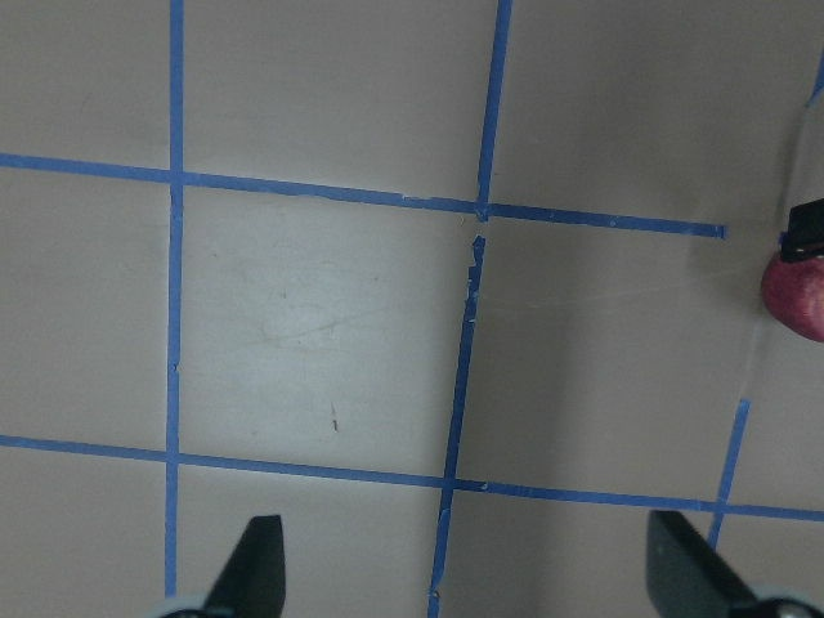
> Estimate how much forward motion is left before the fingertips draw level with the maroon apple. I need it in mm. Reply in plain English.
Roughly 287 millimeters.
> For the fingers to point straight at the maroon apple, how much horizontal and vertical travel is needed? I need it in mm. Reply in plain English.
Slide 261 millimeters right and 46 millimeters up.
